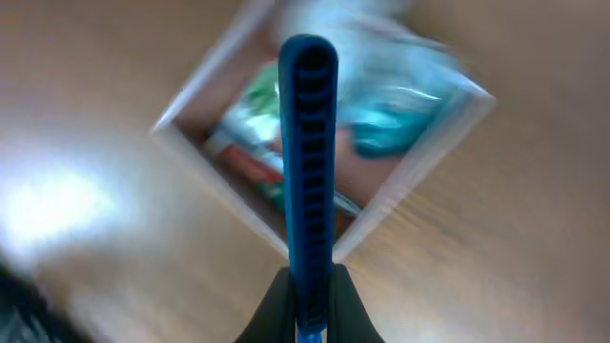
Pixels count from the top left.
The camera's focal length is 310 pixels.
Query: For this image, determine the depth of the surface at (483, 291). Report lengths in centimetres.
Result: The depth is 29.7 centimetres.
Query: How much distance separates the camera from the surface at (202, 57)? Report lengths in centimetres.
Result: Roughly 37.8 centimetres from the viewpoint.
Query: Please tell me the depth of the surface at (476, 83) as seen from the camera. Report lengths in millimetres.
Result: The camera is 317 millimetres from the surface at (476, 83).
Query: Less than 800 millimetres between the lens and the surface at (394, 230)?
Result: Yes.
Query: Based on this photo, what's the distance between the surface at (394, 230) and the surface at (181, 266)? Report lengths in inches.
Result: Approximately 9.6 inches.
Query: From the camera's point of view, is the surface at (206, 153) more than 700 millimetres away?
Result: No.
